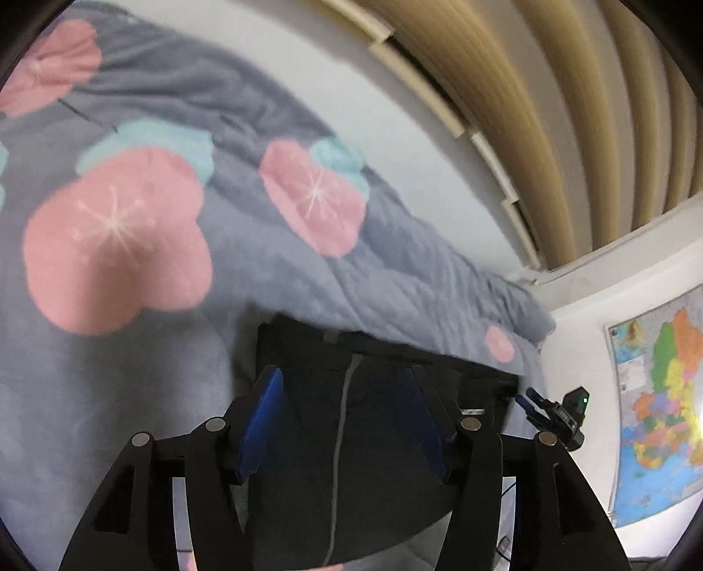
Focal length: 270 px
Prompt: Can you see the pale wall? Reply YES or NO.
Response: YES

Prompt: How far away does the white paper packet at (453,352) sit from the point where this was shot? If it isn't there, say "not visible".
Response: not visible

